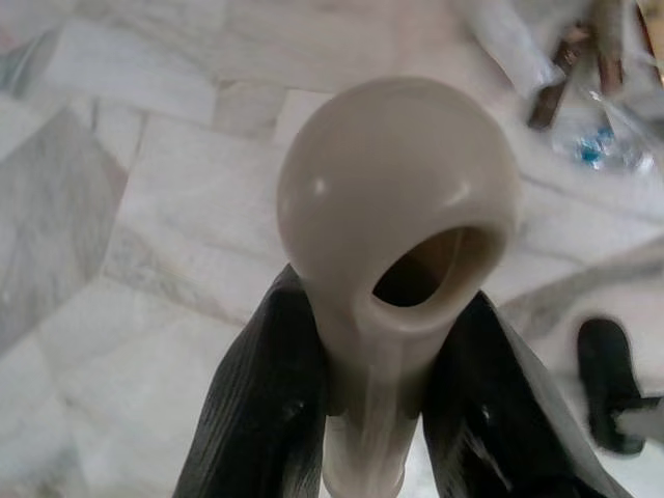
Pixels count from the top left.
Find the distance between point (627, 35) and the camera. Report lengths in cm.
The depth is 63.7 centimeters.
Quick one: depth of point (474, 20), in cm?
Estimated at 68.1 centimeters.
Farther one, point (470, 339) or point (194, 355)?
My answer is point (194, 355).
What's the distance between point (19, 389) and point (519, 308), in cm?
92.1 centimeters or so.
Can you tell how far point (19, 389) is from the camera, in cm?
Close to 81.1 centimeters.
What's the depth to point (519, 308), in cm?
It's roughly 64.4 centimeters from the lens.
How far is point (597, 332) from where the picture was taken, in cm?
The camera is 60.7 centimeters from point (597, 332).
